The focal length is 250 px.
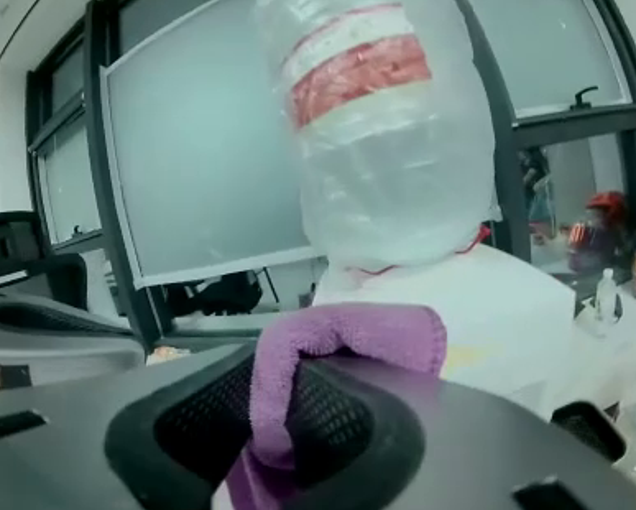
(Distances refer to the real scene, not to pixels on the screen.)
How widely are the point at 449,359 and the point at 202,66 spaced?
1.22 metres

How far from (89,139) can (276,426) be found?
58.72 inches

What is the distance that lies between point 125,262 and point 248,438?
129.7cm

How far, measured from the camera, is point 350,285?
1.139 feet

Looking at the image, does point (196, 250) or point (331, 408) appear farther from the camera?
point (196, 250)

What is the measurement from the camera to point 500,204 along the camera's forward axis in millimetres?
754

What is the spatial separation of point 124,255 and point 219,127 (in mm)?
796

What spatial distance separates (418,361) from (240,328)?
1320 millimetres

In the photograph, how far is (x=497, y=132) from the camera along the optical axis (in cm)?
67.6

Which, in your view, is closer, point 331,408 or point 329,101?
point 331,408

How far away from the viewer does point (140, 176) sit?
0.96 m

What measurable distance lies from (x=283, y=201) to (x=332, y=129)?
0.69 m

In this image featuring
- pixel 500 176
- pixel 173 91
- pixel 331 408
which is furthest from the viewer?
pixel 173 91

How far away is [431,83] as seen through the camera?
7.99 inches

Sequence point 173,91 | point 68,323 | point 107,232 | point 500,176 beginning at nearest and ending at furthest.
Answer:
1. point 68,323
2. point 500,176
3. point 173,91
4. point 107,232

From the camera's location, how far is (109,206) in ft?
3.08

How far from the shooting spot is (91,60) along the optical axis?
0.74 metres

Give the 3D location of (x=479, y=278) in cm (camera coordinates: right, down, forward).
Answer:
(18.8, 3.1, 27.5)

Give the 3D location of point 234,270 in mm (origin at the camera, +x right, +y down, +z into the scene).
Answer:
(-346, 71, 1001)

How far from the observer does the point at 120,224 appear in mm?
1001

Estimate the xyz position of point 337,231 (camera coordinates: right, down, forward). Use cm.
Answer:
(2.2, -2.5, 27.1)

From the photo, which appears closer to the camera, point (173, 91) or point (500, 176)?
point (500, 176)

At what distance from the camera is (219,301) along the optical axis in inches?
66.60
